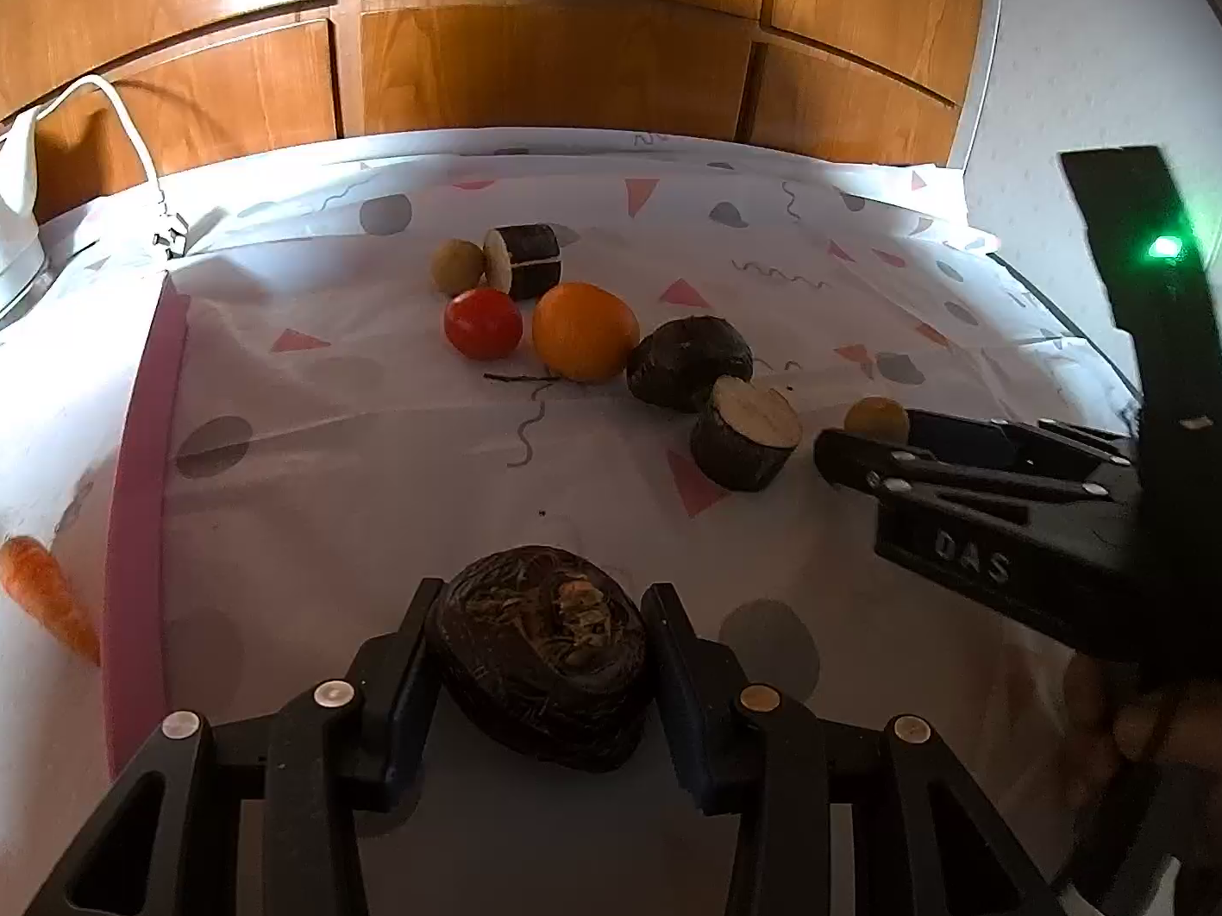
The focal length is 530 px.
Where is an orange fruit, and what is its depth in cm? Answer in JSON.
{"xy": [585, 333], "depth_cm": 18.1}
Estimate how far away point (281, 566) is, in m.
0.130
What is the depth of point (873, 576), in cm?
14.0
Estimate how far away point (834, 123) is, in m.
0.449
